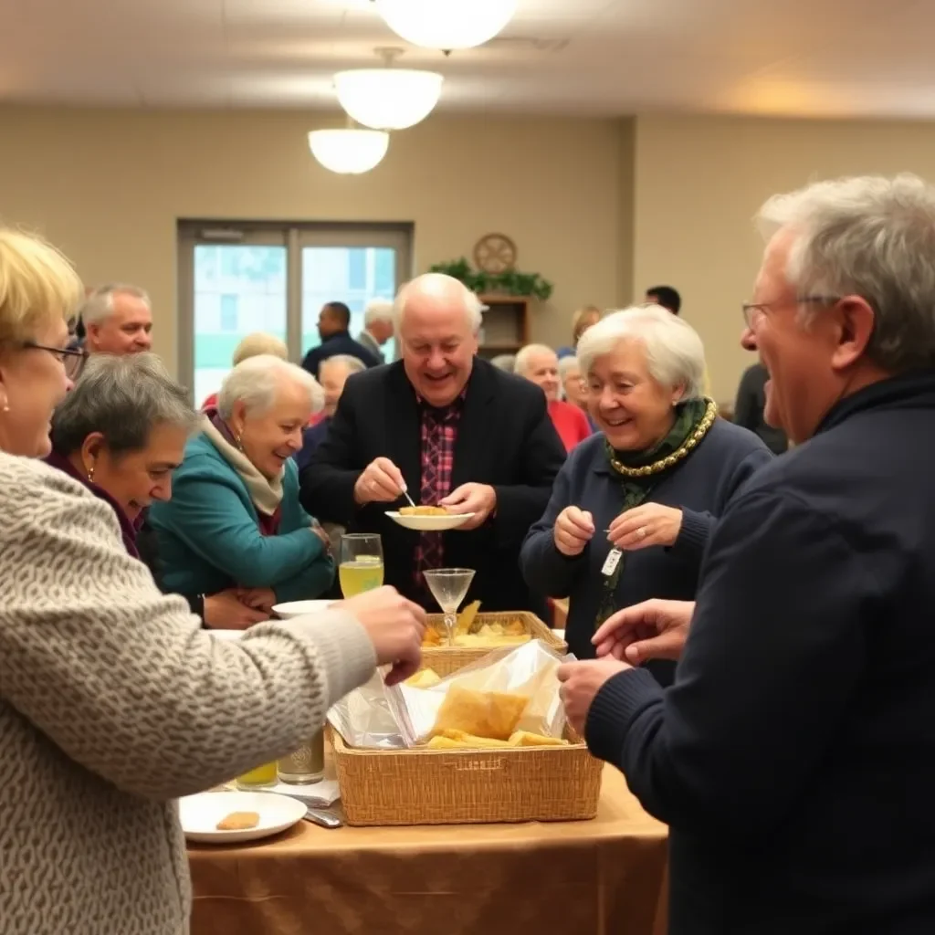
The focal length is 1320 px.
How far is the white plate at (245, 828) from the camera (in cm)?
189.7
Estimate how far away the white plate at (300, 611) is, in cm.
235.7
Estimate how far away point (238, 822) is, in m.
1.849
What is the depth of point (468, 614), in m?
2.791
